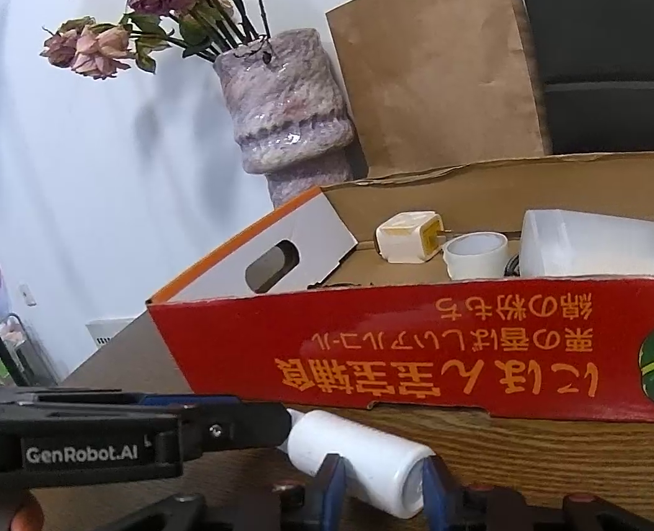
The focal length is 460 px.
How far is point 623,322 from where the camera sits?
13.7 cm

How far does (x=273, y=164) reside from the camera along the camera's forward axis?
1.606ft

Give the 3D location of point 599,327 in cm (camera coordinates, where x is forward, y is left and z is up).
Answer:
(14.2, -9.6, -1.9)

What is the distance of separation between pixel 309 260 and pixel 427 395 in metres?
0.21

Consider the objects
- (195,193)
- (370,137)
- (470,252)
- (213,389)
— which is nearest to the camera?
(213,389)

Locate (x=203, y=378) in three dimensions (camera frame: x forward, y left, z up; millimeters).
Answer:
(272, 77, -67)

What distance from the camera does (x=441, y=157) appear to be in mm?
452

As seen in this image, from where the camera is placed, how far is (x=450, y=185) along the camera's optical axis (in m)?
0.38

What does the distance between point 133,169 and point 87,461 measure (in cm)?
79.4

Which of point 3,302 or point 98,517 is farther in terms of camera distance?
point 3,302

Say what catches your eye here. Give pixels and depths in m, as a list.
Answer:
- vase (287, 102): 0.464 m

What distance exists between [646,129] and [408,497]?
35.0 cm

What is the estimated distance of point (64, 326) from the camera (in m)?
1.28

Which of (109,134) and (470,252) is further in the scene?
(109,134)

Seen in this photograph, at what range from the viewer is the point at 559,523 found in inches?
2.86

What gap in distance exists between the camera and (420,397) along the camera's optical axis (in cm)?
19.8

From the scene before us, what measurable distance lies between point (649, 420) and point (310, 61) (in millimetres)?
451

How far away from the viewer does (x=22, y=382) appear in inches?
27.89
